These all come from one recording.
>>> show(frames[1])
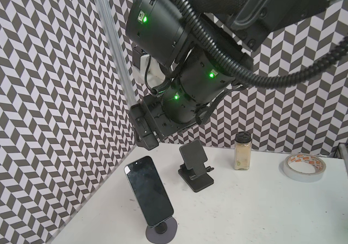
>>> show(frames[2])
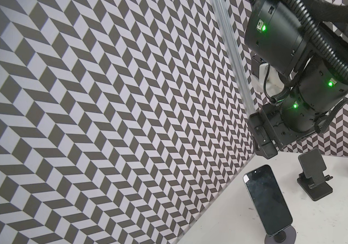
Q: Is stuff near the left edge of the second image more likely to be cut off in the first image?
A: yes
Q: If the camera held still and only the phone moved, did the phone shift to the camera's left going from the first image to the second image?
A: no
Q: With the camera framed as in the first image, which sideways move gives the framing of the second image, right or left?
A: left
